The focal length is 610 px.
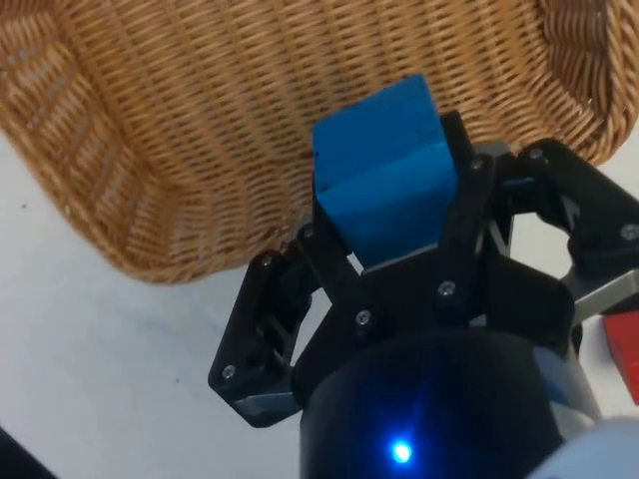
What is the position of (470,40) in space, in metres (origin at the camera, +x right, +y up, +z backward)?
(0.079, 0.111, -0.324)

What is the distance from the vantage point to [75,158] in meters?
0.33

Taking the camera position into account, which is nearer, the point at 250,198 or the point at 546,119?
the point at 546,119

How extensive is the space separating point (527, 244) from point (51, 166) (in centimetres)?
29.9

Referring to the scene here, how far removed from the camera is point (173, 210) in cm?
37.5

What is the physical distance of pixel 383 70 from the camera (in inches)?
13.07

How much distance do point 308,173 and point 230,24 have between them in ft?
0.30

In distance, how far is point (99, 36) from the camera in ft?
1.06

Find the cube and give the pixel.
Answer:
(384, 170)

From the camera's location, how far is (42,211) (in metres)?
0.40

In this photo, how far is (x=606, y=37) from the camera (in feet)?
0.92

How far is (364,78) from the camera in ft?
1.10

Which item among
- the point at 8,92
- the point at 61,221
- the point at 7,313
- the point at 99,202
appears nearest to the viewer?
the point at 8,92

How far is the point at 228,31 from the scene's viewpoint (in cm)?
32.0

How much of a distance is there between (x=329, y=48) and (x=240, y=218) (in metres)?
0.11

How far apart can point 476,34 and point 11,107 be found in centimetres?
23.7

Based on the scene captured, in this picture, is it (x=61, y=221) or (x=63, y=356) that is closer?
(x=61, y=221)

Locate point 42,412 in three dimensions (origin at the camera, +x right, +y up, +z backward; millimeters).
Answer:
(-240, -140, -527)
